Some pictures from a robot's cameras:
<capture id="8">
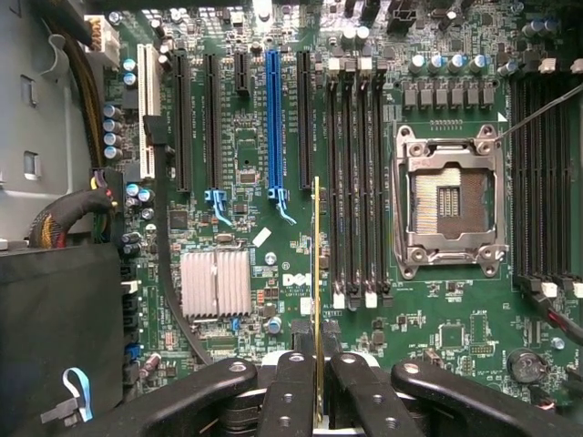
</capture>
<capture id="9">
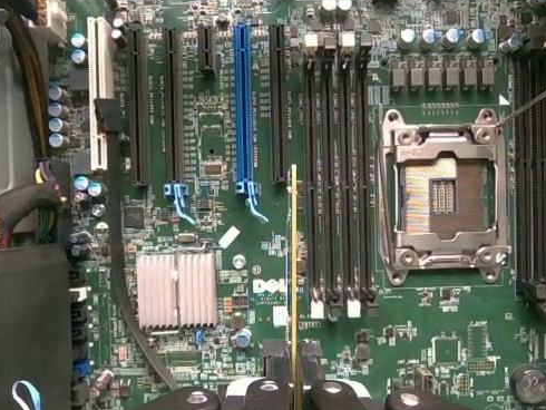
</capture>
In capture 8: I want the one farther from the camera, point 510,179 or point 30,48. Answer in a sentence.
Of point 510,179 and point 30,48, the one with the larger depth is point 510,179.

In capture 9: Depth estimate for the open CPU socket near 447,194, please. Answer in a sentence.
Measured from the camera, the open CPU socket near 447,194 is 263 millimeters away.

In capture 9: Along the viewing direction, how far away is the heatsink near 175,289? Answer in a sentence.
The z-distance from the camera to the heatsink near 175,289 is 253 millimeters.

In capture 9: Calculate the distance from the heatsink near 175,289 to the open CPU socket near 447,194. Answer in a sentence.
distance from the heatsink near 175,289 to the open CPU socket near 447,194 is roughly 170 millimeters

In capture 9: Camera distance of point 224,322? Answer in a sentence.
The distance from the camera to point 224,322 is 261 millimeters.

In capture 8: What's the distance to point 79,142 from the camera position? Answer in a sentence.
Seen from the camera, point 79,142 lies at a depth of 228 millimeters.

